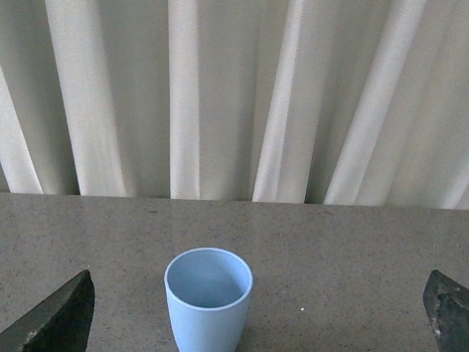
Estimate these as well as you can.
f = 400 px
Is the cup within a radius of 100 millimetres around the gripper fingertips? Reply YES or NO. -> NO
